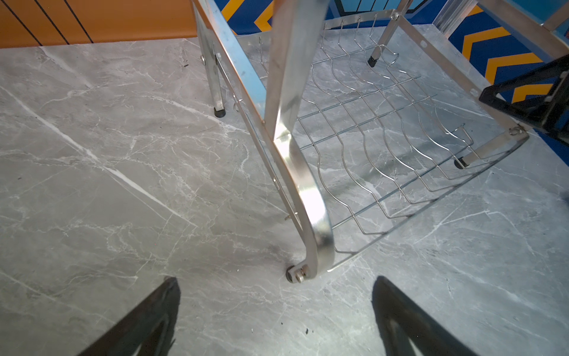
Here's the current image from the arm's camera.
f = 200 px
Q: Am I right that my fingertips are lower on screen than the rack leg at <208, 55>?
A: Yes
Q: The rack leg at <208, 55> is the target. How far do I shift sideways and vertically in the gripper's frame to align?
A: Left: 0.07 meters; up: 0.10 meters
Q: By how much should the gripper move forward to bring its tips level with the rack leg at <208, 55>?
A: 0.19 meters
